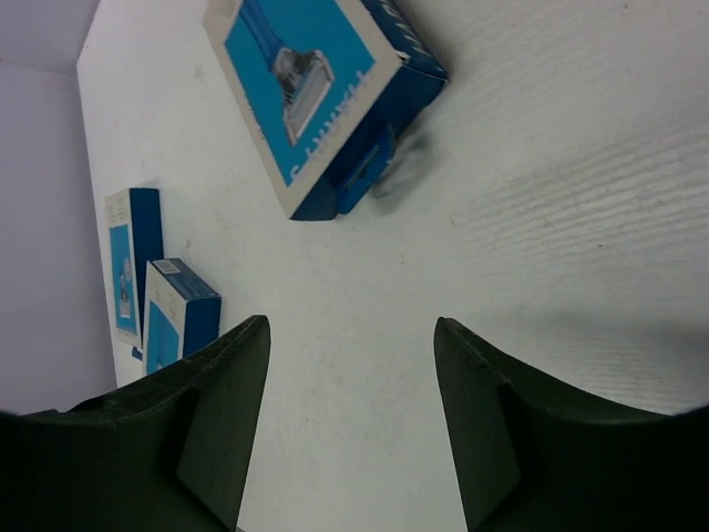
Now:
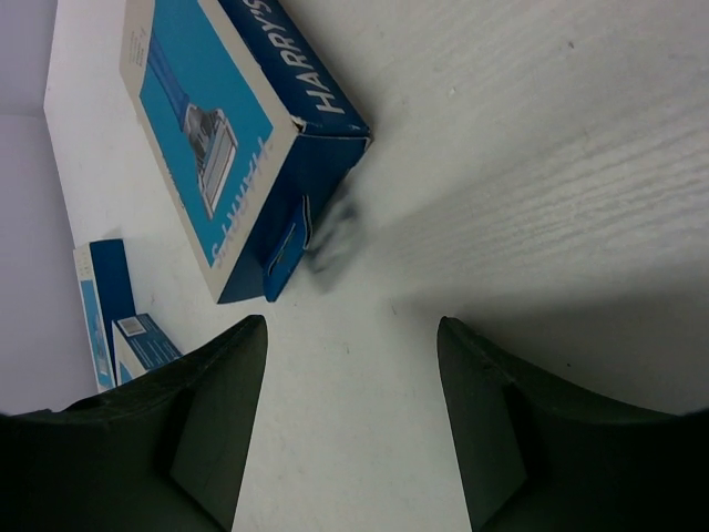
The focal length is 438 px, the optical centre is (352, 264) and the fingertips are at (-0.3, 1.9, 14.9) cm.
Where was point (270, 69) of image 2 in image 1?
[378, 15]
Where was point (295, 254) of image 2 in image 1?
[377, 170]
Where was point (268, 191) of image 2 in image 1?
[364, 114]
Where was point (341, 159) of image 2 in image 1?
[422, 95]
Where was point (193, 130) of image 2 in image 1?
[283, 70]
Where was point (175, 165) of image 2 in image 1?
[258, 102]
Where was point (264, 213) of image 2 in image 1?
[356, 133]
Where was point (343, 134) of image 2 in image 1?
[431, 73]
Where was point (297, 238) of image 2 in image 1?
[380, 157]
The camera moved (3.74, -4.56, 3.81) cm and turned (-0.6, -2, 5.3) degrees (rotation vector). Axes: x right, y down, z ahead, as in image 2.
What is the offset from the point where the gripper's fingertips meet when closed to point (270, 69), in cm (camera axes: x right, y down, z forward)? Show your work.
In image 1: (378, 15)
Lens distortion: small
Without the rotation = (378, 15) rotated by (0.6, 2, -5.3) degrees = (370, 6)
Parallax in x = 370 - 270 = 100 px
Pixels from centre = 370 - 352 = 18 px
Depth = (focal length · move right - pixels from centre · move ahead) / parallax = (438 · 3.74 - 18 · 3.81) / 100 = (1638.12 - 68.58) / 100 = 1569.54 / 100 = 15.7 cm
Right of the camera = (x - centre x) · depth / focal length = (270 - 352) · 15.7 / 438 = -2.9 cm
Down from the camera = (y - centre y) · depth / focal length = (69 - 264) · 15.7 / 438 = -7.0 cm
Offset = (right, down, depth) - fingertips = (-2.9, -7.0, 15.7) - (-0.3, 1.9, 14.9) = (-2.6, -8.9, 0.8) cm
If I closed now, would that point be between the fingertips? no
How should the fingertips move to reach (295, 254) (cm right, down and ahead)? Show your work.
In image 1: (377, 170)
Lens distortion: small
Without the rotation = (377, 170) rotated by (0.6, 2, -5.3) degrees = (383, 162)
Parallax in y = 162 - 254 = -92 px
Pixels from centre = 162 - 264 = -102 px
Depth = (focal length · move down - pixels from centre · move ahead) / parallax = (438 · (-4.56) - (-102) · 3.81) / (-92) = (-1997.28 - (-388.62)) / (-92) = -1608.66 / (-92) = 17.5 cm
Right of the camera = (x - centre x) · depth / focal length = (295 - 352) · 17.5 / 438 = -2.3 cm
Down from the camera = (y - centre y) · depth / focal length = (254 - 264) · 17.5 / 438 = -0.4 cm
Offset = (right, down, depth) - fingertips = (-2.3, -0.4, 17.5) - (-0.3, 1.9, 14.9) = (-2.0, -2.3, 2.6) cm
If I closed now, would that point be between the fingertips? no
